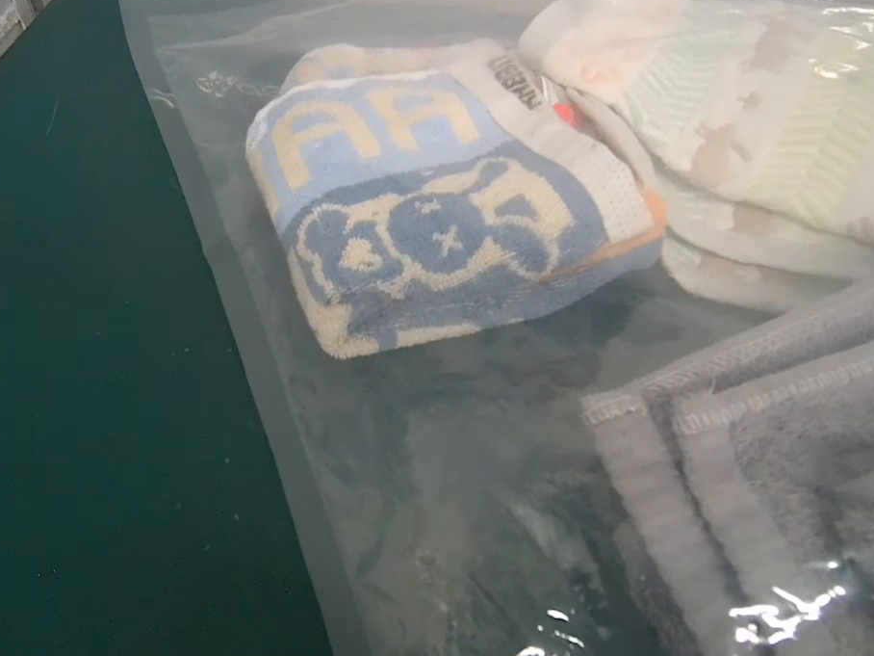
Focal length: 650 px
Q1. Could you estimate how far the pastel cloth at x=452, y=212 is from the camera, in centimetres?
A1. 21.8cm

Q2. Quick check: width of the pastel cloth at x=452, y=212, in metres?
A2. 0.124m

